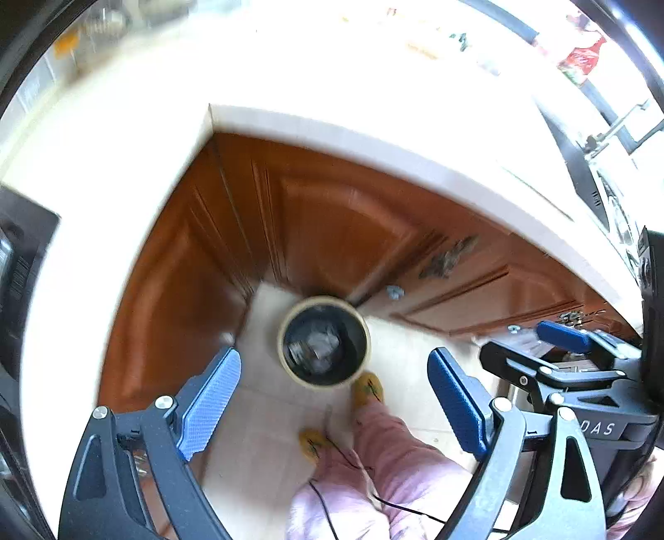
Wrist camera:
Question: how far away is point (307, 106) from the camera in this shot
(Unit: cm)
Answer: Maybe 18 cm.

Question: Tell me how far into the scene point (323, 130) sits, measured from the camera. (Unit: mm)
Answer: Looks like 195 mm.

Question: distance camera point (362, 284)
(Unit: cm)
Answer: It's 57 cm away.

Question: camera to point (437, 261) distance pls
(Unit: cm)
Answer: It's 36 cm away.

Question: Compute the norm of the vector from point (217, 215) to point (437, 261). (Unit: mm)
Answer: ~334 mm

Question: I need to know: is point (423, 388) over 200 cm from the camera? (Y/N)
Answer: N.

